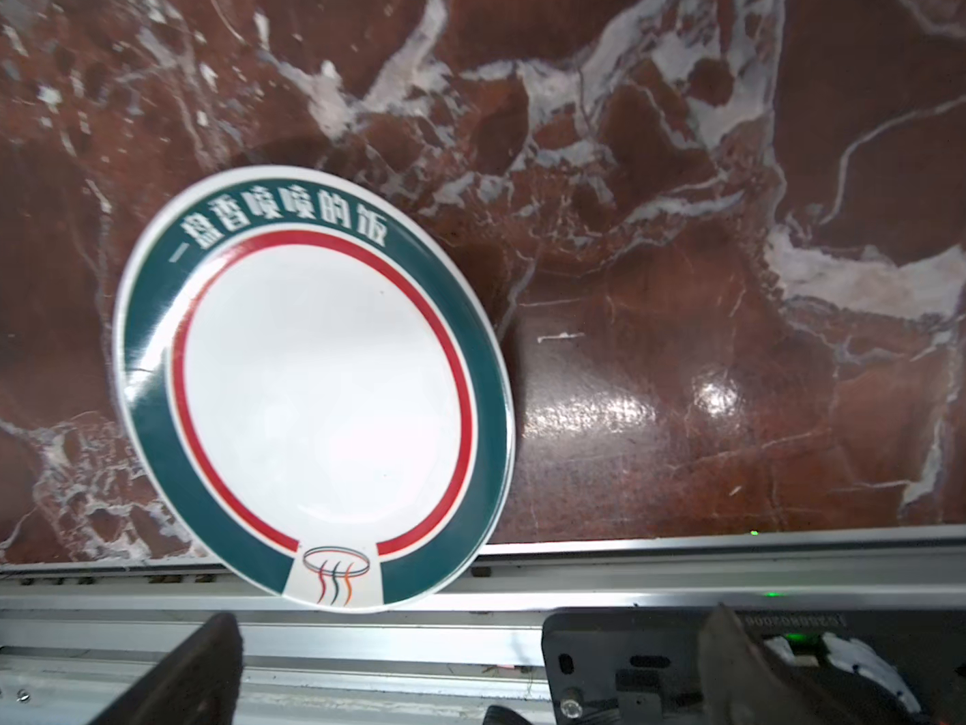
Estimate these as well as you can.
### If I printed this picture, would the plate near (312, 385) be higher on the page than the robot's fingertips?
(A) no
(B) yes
(B)

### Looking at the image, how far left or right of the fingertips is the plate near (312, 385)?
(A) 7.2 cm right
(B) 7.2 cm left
(B)

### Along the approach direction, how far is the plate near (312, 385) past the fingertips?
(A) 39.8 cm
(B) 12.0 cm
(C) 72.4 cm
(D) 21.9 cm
(B)

